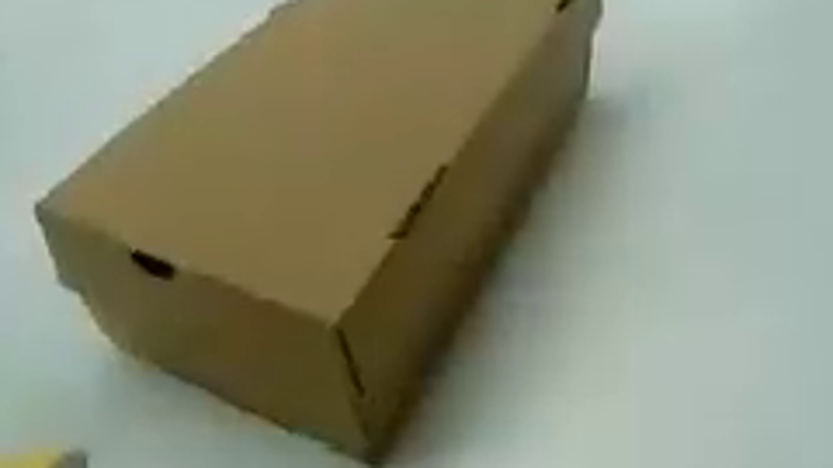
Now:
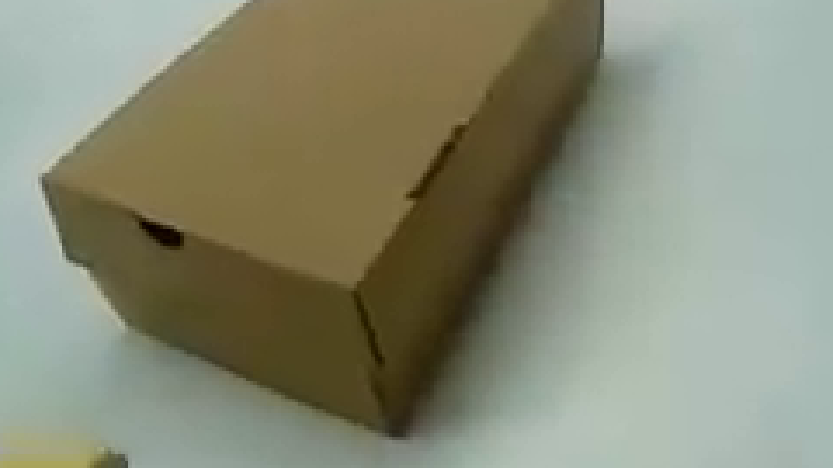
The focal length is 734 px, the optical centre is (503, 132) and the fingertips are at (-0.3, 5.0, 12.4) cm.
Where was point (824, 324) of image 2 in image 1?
[801, 357]
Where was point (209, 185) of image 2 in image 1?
[200, 217]
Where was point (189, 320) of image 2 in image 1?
[177, 348]
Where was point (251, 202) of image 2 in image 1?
[240, 235]
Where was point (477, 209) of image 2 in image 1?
[459, 246]
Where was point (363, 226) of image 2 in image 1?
[346, 262]
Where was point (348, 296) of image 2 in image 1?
[330, 330]
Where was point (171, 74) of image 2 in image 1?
[165, 106]
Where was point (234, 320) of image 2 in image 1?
[221, 350]
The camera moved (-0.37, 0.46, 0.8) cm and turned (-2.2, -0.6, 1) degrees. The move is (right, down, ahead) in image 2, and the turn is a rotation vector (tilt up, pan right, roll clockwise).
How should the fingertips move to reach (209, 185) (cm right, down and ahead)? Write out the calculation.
Same point in image 1: (200, 217)
Lens distortion: too large to triangulate
Depth: about 24.1 cm
Right of the camera: about -10.2 cm
Down from the camera: about 1.9 cm
Offset = (right, down, depth) - fingertips = (-10.2, 1.9, 24.1) - (-0.3, 5.0, 12.4) = (-9.9, -3.1, 11.7) cm
Between the fingers? no
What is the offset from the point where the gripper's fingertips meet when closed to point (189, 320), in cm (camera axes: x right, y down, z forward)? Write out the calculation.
Same point in image 1: (177, 348)
Lens distortion: too large to triangulate
Depth: about 26.5 cm
Right of the camera: about -12.5 cm
Down from the camera: about 7.5 cm
Offset = (right, down, depth) - fingertips = (-12.5, 7.5, 26.5) - (-0.3, 5.0, 12.4) = (-12.2, 2.5, 14.1) cm
Between the fingers? no
